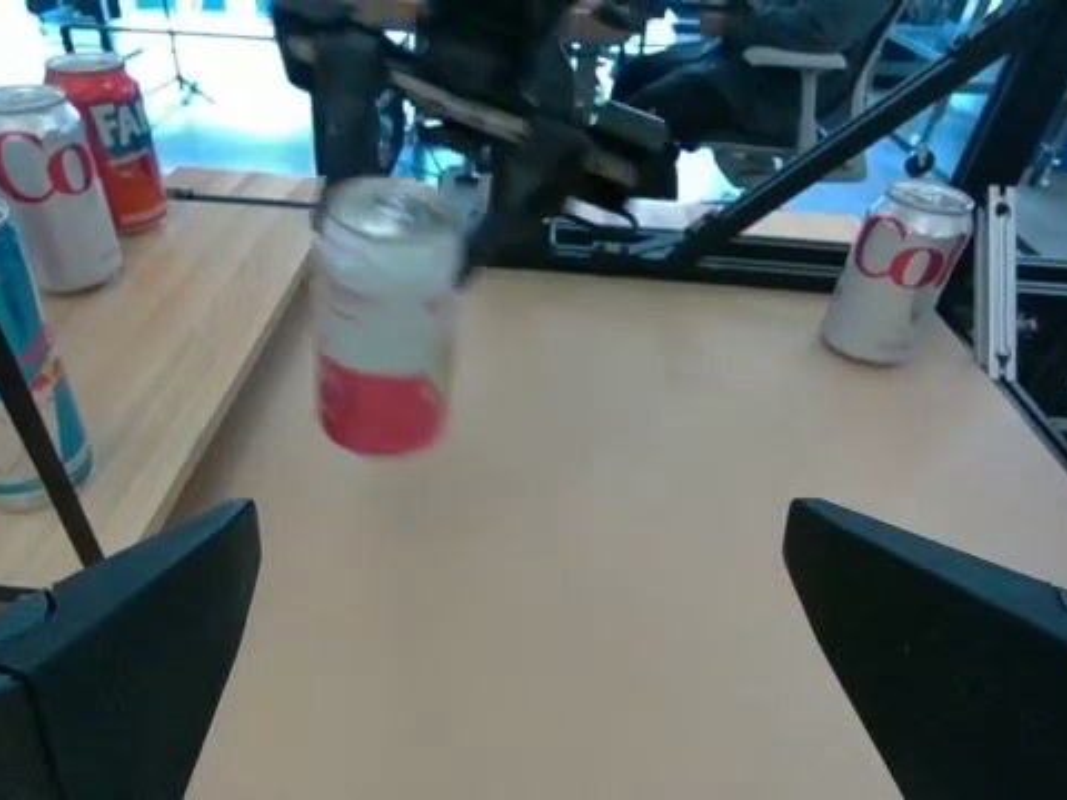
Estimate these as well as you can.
Q: Which way would a fan aimed from the silver can at (x=919, y=225) at the pink raspberry can at (x=390, y=247) push the air, left or right as seen by the camera?
A: left
Q: Which way do you tap the silver can at (x=919, y=225), right or left in this view, to open the gap between it and the pink raspberry can at (x=390, y=247)?
A: right
Q: With only the camera's flash lighting them and equally reflective surfaces, which should I tell someone will look dimmer, the pink raspberry can at (x=390, y=247) or the silver can at (x=919, y=225)?
A: the silver can
